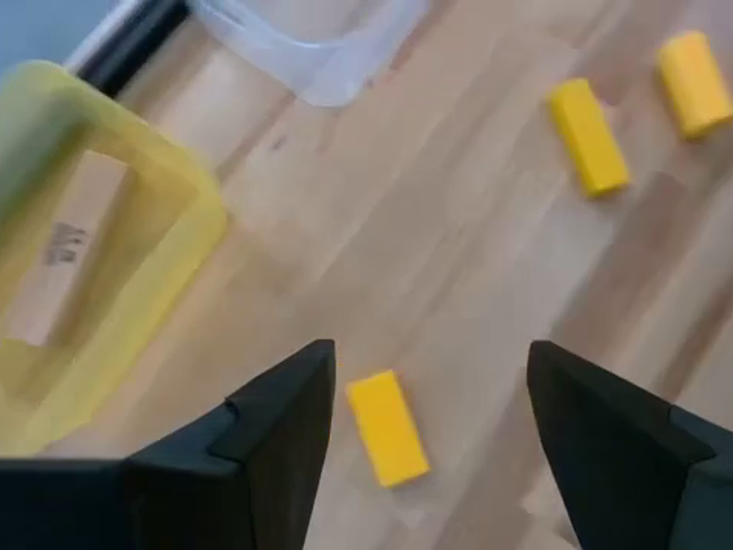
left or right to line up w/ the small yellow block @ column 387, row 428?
left
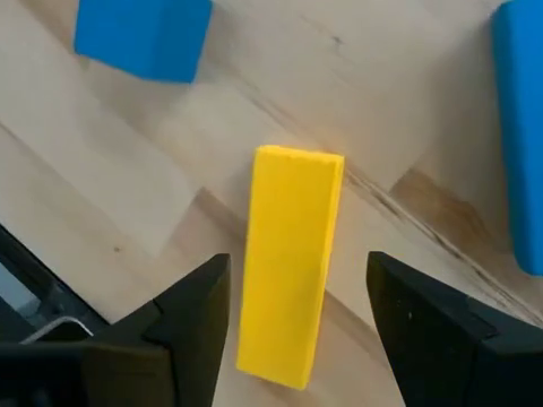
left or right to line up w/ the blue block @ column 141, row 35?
left
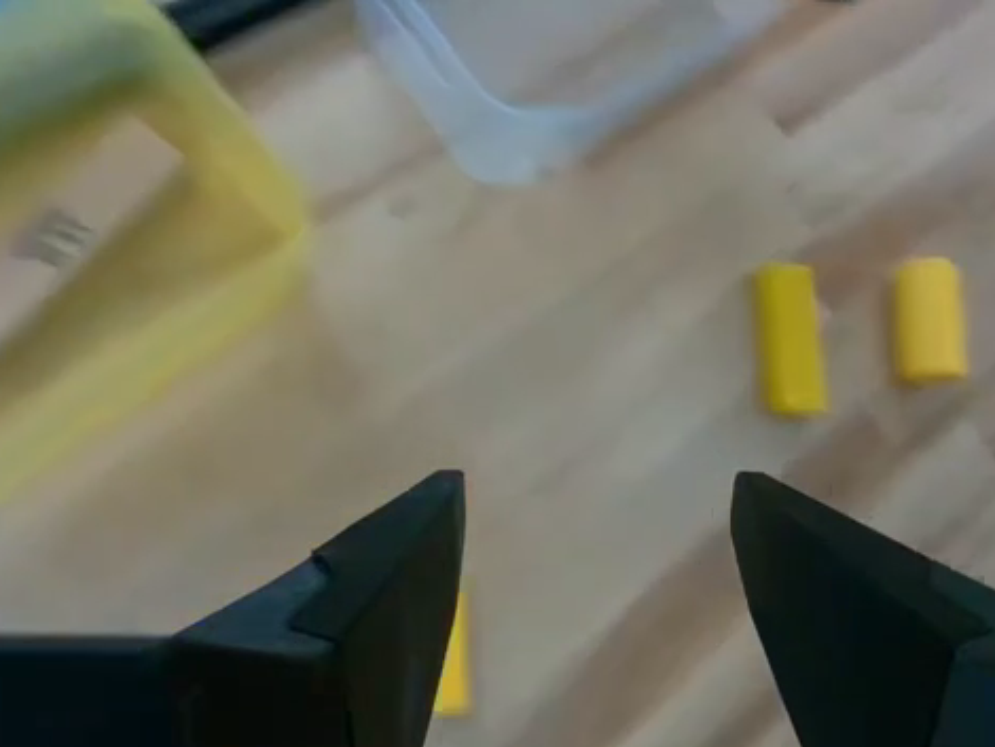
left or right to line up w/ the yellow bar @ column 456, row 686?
left
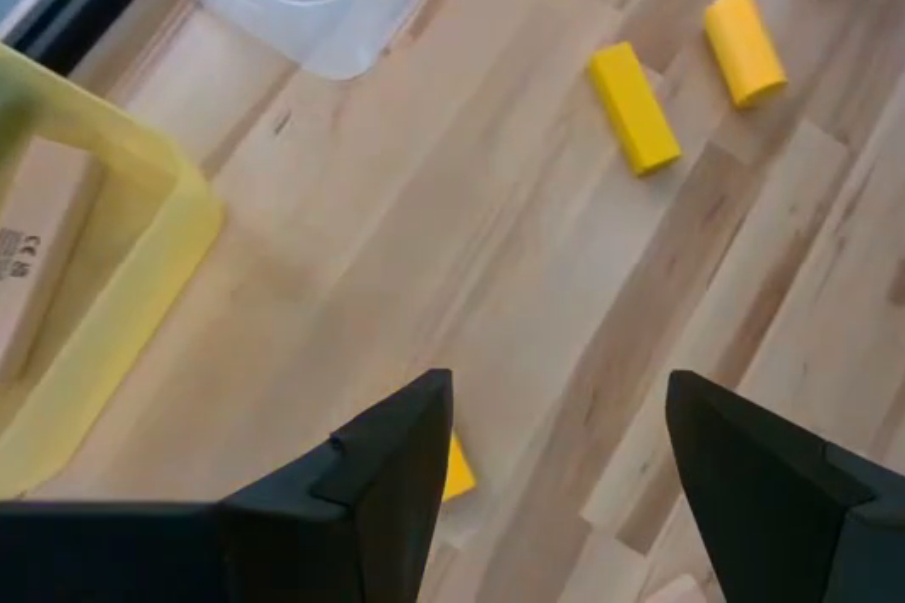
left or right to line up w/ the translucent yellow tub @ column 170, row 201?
left
